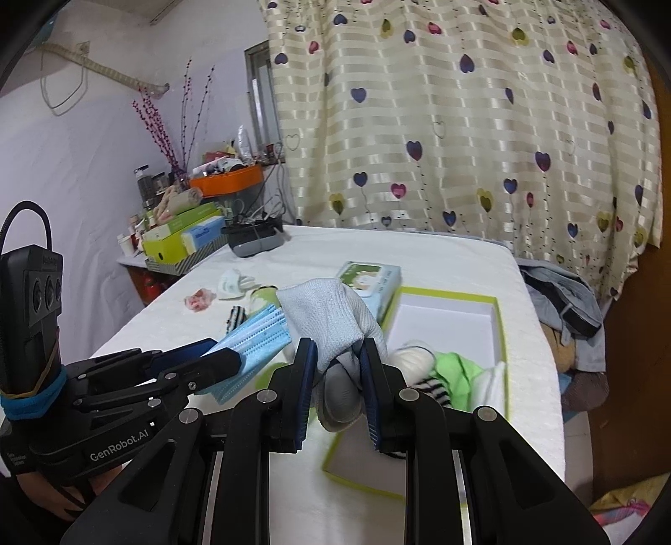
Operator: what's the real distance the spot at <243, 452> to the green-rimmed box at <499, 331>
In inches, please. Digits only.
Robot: 12.6
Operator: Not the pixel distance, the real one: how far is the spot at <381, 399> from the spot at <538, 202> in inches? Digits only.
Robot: 34.3
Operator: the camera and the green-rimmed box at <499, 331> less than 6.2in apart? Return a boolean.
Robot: false
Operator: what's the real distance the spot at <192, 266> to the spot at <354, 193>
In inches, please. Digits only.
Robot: 21.0
